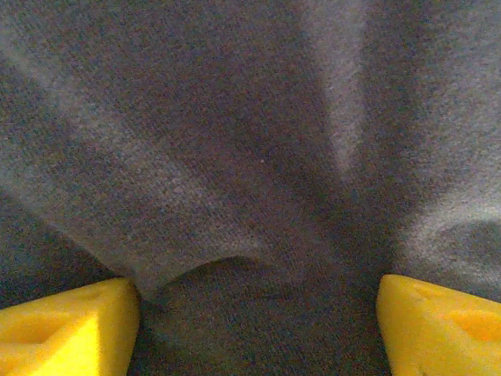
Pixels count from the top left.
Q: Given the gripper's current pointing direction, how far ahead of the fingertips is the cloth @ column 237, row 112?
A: 1.2 centimeters forward.
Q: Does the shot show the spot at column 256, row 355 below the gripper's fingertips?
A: Yes.
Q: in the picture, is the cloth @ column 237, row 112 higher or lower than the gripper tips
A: Higher.
